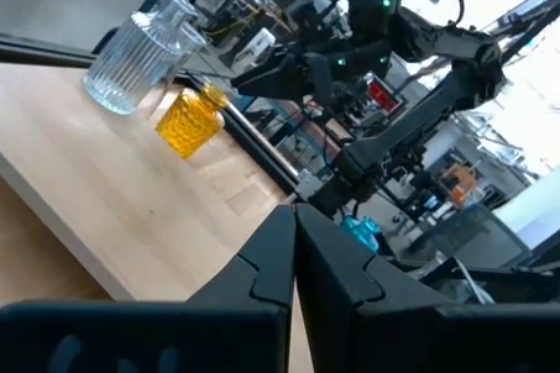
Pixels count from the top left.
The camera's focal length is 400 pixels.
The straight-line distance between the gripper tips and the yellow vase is 42.9 cm.
